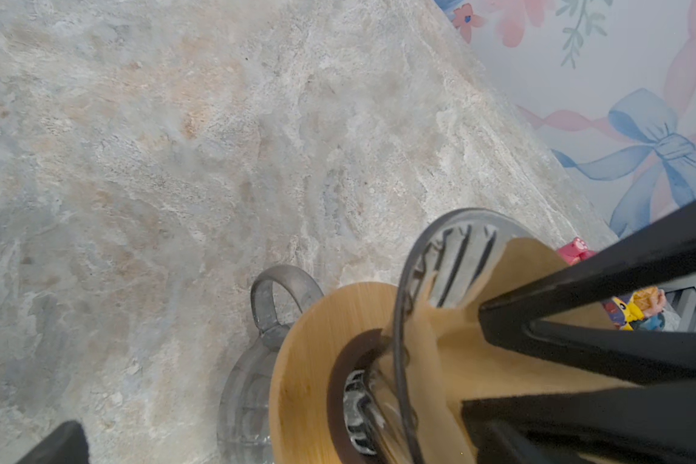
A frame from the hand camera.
What planar move lines the claw up with the brown paper coffee filter at (526,266), no forward motion, in cm? -> Right: 8.1 cm and up: 1.0 cm
Is the brown paper coffee filter at (526,266) still farther away than 9 cm along the line the tool tip is pointing? Reply YES or NO. -> NO
my fingertips and the wooden collar at (307,402), less than 3 cm apart? Reply YES or NO. -> NO
